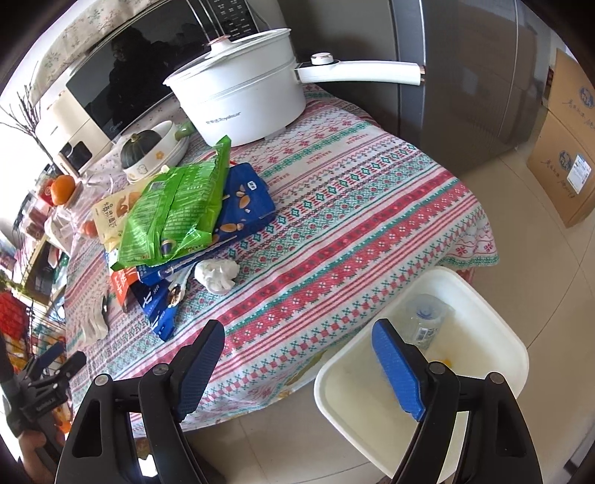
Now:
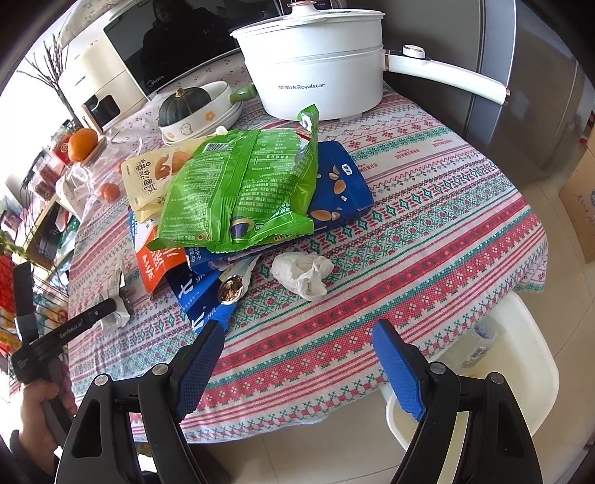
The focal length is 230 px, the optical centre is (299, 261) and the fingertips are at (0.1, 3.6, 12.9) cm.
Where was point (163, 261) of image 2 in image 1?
[126, 279]
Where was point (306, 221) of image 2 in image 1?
[206, 235]
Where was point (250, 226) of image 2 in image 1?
[173, 244]
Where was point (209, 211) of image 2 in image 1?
[147, 237]
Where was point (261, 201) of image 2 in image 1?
[178, 225]
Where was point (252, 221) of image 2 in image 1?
[174, 240]
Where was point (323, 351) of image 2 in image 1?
[237, 336]
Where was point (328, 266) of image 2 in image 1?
[232, 266]
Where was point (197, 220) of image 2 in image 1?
[142, 245]
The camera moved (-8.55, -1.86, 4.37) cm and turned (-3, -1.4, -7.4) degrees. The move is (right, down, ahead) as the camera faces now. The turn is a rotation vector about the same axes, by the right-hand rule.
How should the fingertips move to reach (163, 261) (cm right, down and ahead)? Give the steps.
Same point in image 1: (126, 279)
Lens distortion: too large to triangulate
Depth by eye ≈ 19.8 cm
Right of the camera ≈ -13.3 cm
Down from the camera ≈ 0.0 cm
From the fingertips = (right, down, depth) - fingertips = (-13.3, 0.0, 19.8) - (0.1, 3.6, 12.9) = (-13.4, -3.6, 6.9) cm
Between the fingers? no
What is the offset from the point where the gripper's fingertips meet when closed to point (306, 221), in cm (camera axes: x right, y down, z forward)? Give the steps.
Same point in image 1: (206, 235)
Lens distortion: too large to triangulate
Depth by eye ≈ 16.6 cm
Right of the camera = (x - centre x) × depth / focal length = (306 - 299) × 16.6 / 230 = 0.5 cm
Down from the camera = (y - centre y) × depth / focal length = (221 - 261) × 16.6 / 230 = -2.9 cm
From the fingertips = (right, down, depth) - fingertips = (0.5, -2.9, 16.6) - (0.1, 3.6, 12.9) = (0.4, -6.5, 3.7) cm
Between the fingers? no
